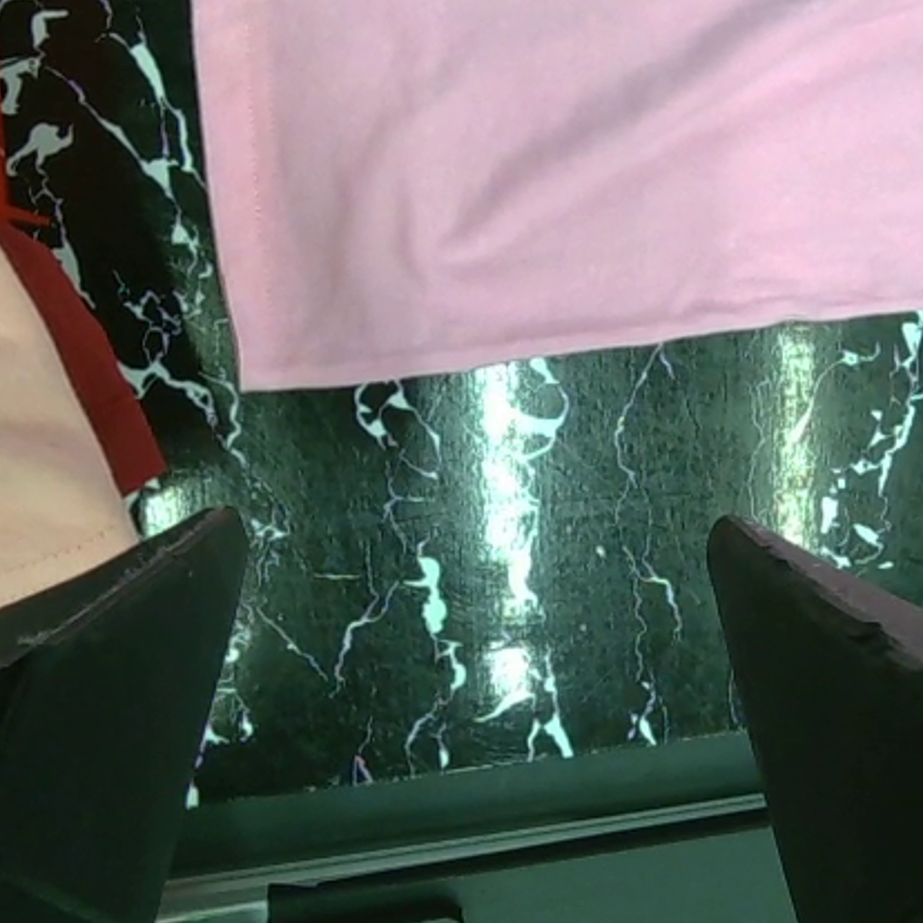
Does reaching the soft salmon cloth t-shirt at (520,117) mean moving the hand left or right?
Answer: Pretty sure it's right.
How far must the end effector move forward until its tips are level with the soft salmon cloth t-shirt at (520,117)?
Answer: 19 centimetres forward.
